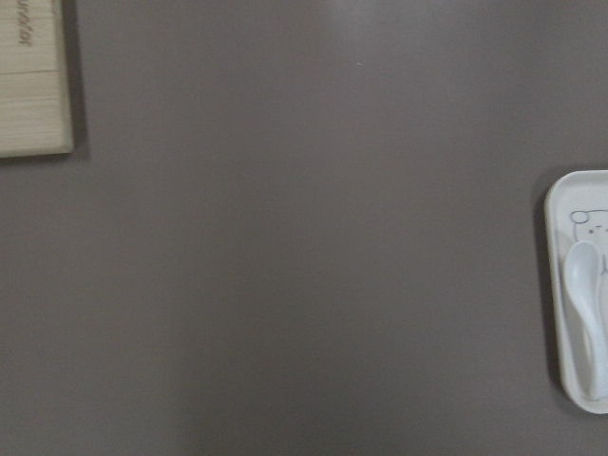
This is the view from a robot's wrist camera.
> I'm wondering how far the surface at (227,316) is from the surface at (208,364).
I get 4.3 cm.
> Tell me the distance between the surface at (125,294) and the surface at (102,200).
roughly 8.2 cm
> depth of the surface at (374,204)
39.6 cm.
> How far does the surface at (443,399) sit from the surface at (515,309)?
I'd say 10.5 cm.
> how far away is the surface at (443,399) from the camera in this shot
Close to 39.5 cm.
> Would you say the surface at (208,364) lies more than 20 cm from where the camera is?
yes
